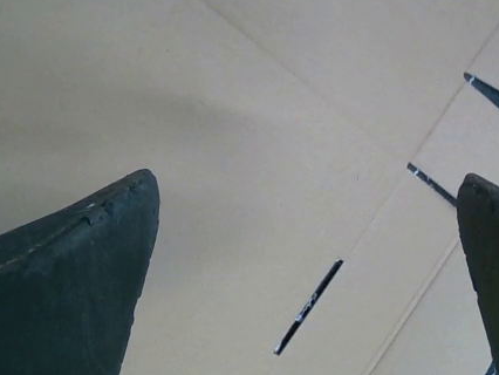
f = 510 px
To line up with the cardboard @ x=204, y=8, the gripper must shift left.
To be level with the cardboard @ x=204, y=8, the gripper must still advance 9 cm.
